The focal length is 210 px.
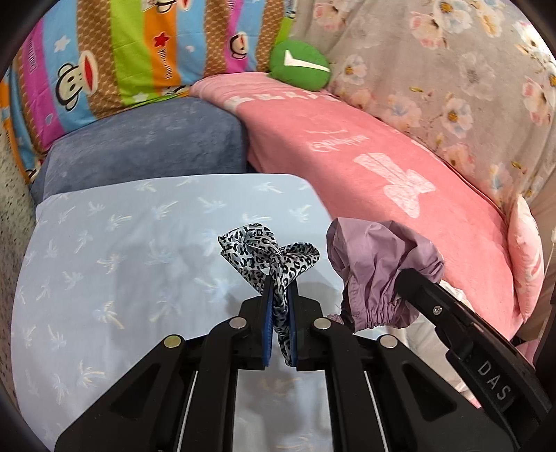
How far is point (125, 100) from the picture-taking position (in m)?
0.565

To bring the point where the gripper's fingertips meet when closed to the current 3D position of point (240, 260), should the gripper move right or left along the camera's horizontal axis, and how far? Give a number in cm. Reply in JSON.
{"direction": "left", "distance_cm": 2.8}

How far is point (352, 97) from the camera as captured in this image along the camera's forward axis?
0.962m

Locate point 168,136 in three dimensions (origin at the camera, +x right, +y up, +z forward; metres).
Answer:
(-0.343, 0.274, 0.535)

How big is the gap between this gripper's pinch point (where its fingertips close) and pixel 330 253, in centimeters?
4.8

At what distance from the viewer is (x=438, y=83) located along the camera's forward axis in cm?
57.4

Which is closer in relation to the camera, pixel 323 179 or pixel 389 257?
pixel 389 257

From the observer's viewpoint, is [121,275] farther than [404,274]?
Yes

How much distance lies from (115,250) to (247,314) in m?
0.305

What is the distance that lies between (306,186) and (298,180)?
23mm

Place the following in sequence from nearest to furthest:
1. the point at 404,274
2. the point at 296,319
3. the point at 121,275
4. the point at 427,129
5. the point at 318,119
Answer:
the point at 296,319
the point at 404,274
the point at 121,275
the point at 318,119
the point at 427,129

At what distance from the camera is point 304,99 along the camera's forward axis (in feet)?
2.614

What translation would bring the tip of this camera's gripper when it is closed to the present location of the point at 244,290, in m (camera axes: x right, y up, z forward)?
(-0.051, -0.051, 0.148)

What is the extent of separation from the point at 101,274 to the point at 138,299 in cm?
8.2

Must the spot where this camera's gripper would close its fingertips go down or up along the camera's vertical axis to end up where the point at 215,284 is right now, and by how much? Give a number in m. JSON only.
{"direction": "down", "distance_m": 0.043}

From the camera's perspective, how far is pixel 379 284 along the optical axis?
0.133 metres

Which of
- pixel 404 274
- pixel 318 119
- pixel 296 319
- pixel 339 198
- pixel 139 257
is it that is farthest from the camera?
pixel 318 119

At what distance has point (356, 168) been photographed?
18.65 inches

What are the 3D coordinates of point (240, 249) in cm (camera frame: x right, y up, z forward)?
(-2.7, -1.5, 13.7)

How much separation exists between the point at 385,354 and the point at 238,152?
77.0 cm

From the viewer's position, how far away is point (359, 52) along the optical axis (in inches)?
29.50

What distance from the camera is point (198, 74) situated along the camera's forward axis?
0.737m

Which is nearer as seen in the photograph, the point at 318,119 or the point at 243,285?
the point at 243,285

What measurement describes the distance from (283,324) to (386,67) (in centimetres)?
112.2

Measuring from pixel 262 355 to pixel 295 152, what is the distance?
1.724ft

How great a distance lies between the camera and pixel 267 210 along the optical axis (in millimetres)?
387

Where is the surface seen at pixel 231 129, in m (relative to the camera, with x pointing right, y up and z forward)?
(-0.175, 0.333, 0.656)
